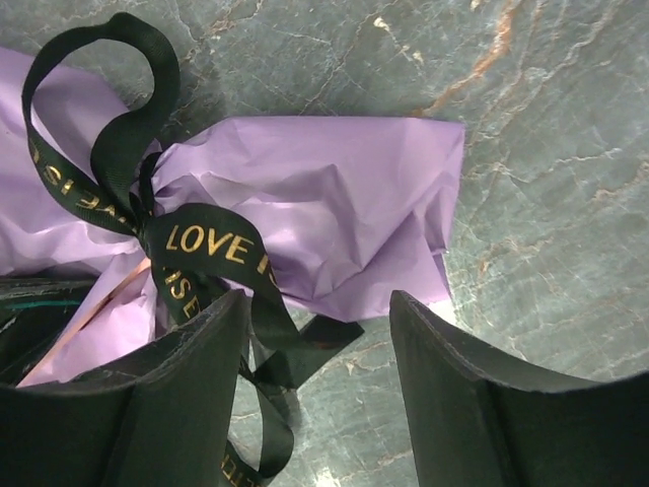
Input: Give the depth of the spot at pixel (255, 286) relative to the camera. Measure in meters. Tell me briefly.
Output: Roughly 0.158 m.
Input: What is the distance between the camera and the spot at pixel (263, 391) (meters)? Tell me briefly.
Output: Depth: 0.242 m.
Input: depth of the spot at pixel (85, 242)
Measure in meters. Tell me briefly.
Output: Somewhere near 0.178 m.
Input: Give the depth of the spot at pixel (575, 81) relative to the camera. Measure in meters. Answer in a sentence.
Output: The spot at pixel (575, 81) sits about 0.194 m away.
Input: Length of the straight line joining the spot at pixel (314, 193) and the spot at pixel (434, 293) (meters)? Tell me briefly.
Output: About 0.075 m apart.
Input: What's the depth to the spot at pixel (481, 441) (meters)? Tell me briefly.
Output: Depth: 0.065 m.
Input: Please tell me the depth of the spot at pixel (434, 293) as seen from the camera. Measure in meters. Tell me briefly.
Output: About 0.190 m.
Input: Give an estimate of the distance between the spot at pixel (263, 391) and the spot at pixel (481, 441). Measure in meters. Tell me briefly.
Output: Just about 0.196 m.
